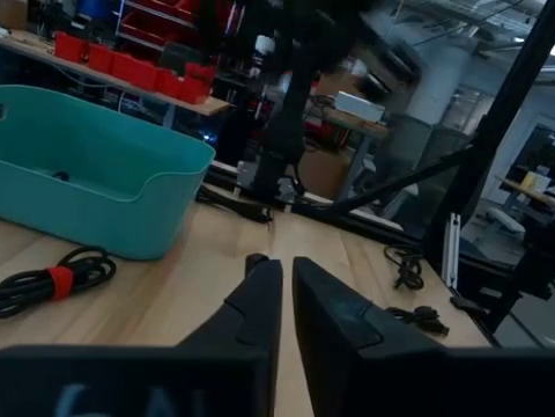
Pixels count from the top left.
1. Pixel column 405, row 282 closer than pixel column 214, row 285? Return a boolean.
False
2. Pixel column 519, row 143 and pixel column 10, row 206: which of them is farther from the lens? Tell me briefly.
Probably pixel column 519, row 143.
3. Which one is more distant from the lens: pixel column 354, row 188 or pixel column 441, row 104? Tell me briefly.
Pixel column 441, row 104, by depth.
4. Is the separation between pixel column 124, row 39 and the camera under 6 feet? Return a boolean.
False
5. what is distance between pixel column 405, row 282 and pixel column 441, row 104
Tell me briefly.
They're about 15.3 feet apart.
